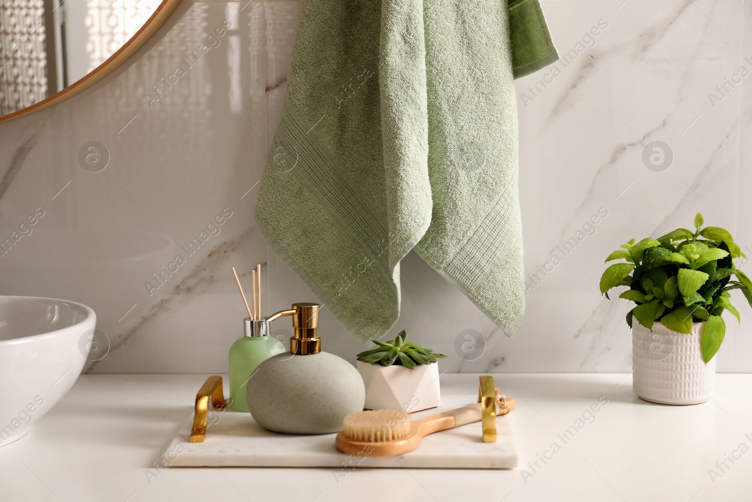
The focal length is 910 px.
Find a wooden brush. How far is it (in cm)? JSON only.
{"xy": [403, 429], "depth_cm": 96.8}
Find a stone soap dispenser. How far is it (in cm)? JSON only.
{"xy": [304, 383], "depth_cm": 99.5}
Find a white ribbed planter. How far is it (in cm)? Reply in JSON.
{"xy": [670, 365], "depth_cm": 113.5}
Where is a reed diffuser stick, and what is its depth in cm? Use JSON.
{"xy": [241, 293], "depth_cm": 111.8}
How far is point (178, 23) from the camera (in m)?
1.266
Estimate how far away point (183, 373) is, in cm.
131.4
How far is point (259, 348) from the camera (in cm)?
110.8
